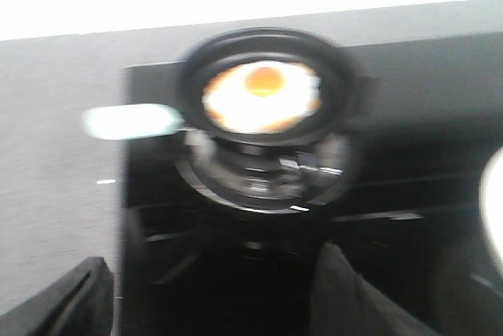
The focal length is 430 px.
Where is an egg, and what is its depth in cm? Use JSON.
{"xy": [265, 96], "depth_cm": 37.9}
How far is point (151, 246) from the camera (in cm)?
36.8
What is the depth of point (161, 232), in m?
0.377
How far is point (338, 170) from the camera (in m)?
0.404
